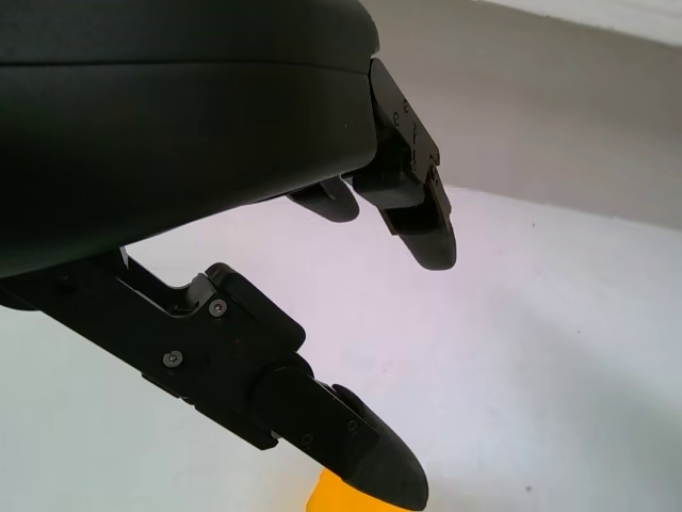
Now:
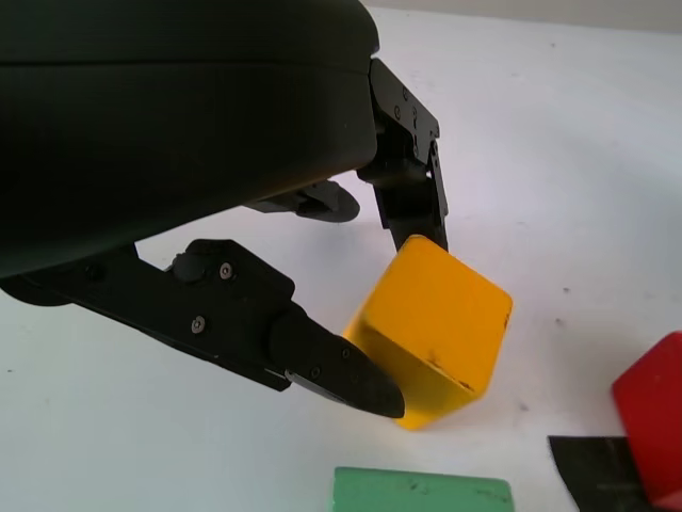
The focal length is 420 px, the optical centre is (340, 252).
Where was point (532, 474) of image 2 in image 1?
out of view
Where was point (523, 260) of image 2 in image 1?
[486, 439]
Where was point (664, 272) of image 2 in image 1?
[611, 459]
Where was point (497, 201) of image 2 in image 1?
[466, 374]
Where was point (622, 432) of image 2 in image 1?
out of view
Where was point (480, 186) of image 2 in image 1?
[452, 358]
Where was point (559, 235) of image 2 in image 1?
[520, 413]
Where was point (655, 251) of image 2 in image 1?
[604, 435]
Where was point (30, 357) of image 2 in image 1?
out of view
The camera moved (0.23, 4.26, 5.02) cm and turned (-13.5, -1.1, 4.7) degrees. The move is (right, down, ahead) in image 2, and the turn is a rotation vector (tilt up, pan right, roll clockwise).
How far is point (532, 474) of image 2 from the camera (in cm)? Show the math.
In image 1: out of view, so can't triangulate
Depth: about 16.2 cm
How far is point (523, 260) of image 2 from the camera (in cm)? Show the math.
In image 1: (486, 439)
Lens distortion: small
Corrected for the turn = (486, 439) rotated by (13.5, 1.1, -4.7) degrees = (495, 319)
Disparity in y = 319 - 260 = 59 px
Pixels from centre = 319 - 252 = 67 px
Depth = (focal length * move down - pixels from centre * move ahead) / disparity = (420 * 4.26 - 67 * 5.02) / 59 = (1789.2 - 336.34) / 59 = 1452.86 / 59 = 24.6 cm
